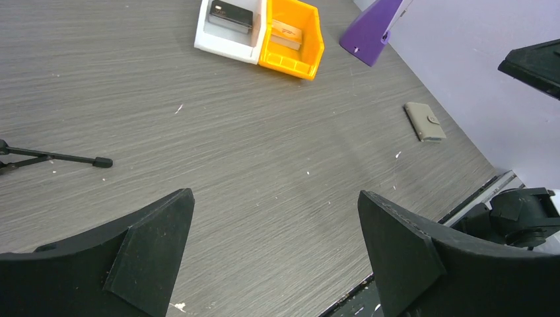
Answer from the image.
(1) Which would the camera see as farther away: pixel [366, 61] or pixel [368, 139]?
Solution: Pixel [366, 61]
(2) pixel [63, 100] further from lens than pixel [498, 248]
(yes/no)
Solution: Yes
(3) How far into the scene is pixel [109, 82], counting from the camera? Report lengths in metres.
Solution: 0.445 m
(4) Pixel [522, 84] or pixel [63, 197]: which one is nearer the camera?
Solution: Pixel [63, 197]
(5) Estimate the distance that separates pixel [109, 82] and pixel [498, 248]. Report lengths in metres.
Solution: 0.515 m
